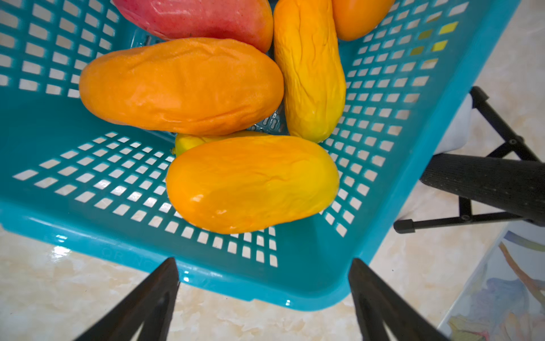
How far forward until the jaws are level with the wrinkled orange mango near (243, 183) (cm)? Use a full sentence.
Moving straight along its axis, the tool tip reaches the level of the wrinkled orange mango near (243, 183) after 2.7cm.
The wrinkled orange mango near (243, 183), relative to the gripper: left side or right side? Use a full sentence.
Relative to the end effector, the wrinkled orange mango near (243, 183) falls on the left.
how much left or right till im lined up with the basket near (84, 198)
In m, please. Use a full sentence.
The lateral move that lines the hand up with the basket near (84, 198) is 0.107m left.
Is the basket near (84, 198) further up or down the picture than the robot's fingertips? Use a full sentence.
In the picture, the basket near (84, 198) appears further up.
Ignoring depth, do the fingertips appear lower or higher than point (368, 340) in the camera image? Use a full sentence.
The fingertips are higher in the camera image.
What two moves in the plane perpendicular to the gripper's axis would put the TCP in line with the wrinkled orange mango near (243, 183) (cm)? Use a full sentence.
In the gripper frame, pointing the fingers straight at the wrinkled orange mango near (243, 183) calls for a shift of 1.4cm left and 3.1cm up.
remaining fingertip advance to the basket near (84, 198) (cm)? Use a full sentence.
The along-axis distance from the fingertips to the basket near (84, 198) works out to 2.8cm.
